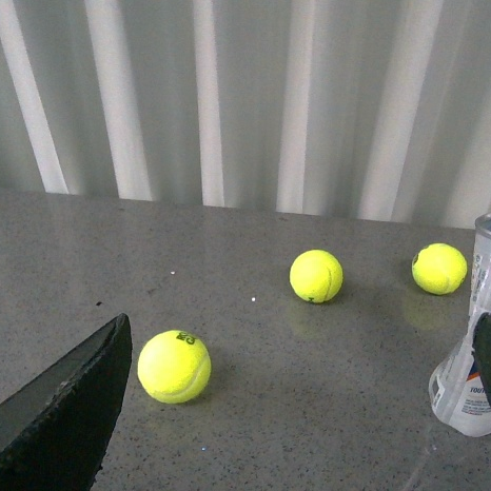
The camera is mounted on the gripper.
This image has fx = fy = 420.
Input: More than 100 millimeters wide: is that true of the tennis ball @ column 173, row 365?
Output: No.
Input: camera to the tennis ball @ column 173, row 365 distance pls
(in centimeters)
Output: 36.9
